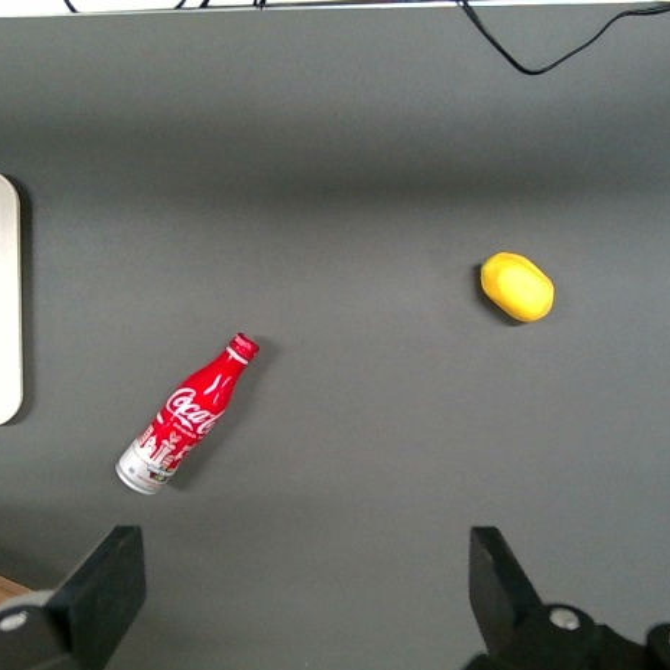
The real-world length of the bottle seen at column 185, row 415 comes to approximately 19.3 centimetres.
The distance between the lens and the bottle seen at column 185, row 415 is 55.7 centimetres.
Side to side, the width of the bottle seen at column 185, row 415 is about 5.3 centimetres.
